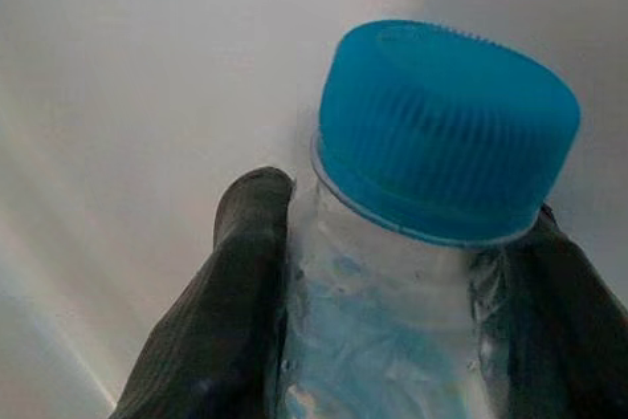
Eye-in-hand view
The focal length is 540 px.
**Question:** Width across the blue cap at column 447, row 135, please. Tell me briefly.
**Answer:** Maybe 3.3 centimeters.

